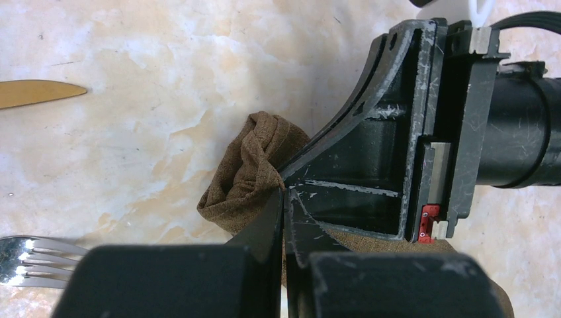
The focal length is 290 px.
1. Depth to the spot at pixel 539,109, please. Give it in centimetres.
12.7 cm.
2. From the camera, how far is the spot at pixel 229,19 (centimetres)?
18.2 cm.
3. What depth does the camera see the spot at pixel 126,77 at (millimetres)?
158 mm.
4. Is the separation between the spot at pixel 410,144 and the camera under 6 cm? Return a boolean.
False
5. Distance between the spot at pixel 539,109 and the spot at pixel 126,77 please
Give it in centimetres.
20.7 cm.
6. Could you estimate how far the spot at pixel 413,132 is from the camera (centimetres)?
12.4 cm.
